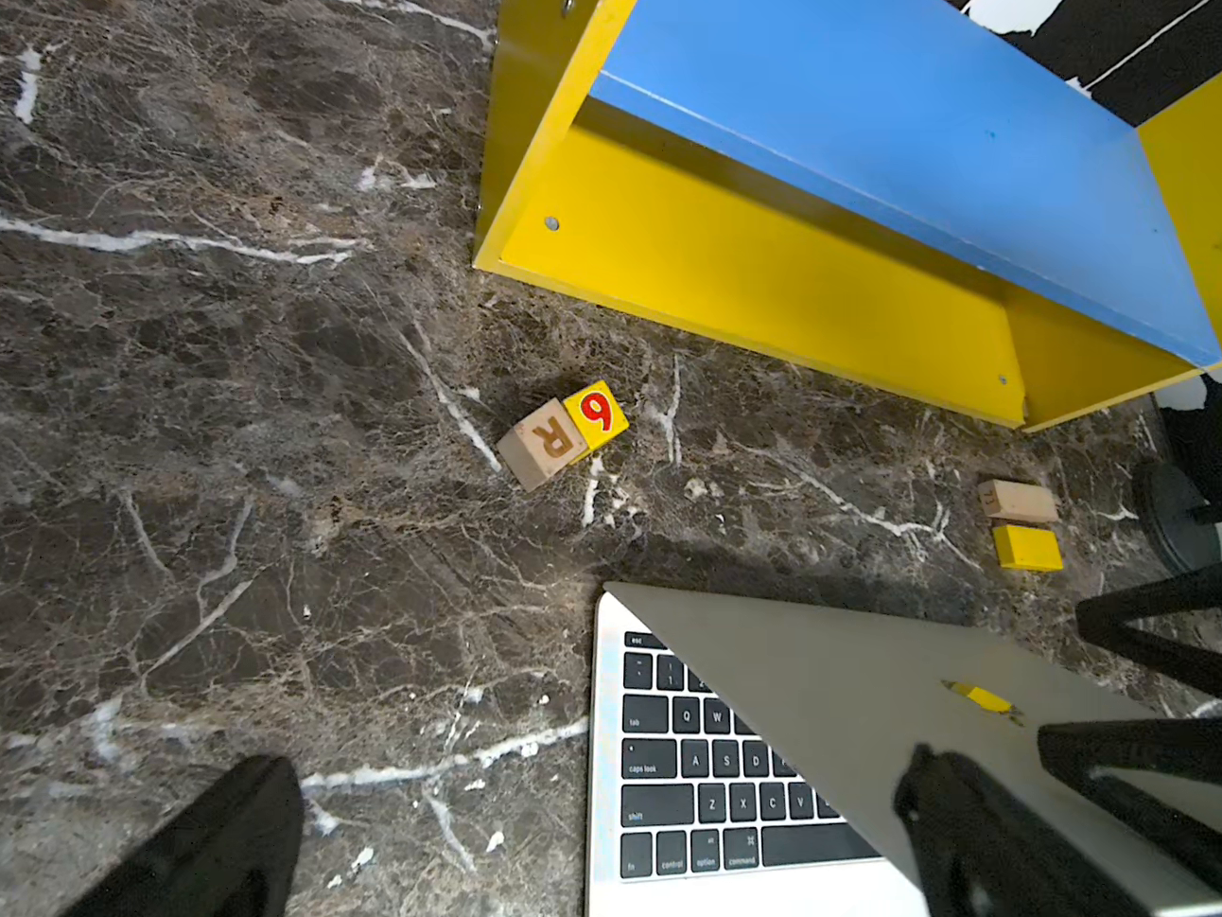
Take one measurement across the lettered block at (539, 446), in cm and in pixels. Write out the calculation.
Physical size ≈ 3.8 cm
Opposite edges: (510, 467), (573, 423)
Apparent size = √((573 - 510)² + (467 - 423)²) = 77 px
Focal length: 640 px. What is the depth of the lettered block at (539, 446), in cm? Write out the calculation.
Depth = focal length · physical size / apparent size = 640 · 3.8 / 77 = 31.6 cm
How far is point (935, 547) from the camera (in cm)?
46.2
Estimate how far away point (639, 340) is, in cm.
40.1
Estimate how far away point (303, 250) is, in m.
0.322
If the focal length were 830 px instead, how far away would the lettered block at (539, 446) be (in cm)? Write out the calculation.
Depth = focal length · physical size / apparent size = 830 · 3.8 / 77 = 41.0 cm
